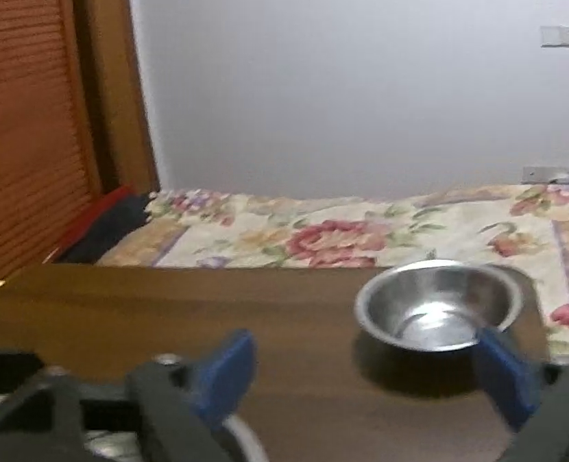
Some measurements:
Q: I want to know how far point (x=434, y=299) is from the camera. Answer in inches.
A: 17.0 inches.
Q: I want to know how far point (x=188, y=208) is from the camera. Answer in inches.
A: 62.1 inches.
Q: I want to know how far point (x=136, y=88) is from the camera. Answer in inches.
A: 95.3 inches.
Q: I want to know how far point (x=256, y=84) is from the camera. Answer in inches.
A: 89.4 inches.
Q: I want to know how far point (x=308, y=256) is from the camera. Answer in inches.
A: 47.8 inches.
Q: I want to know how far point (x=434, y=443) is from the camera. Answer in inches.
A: 11.8 inches.
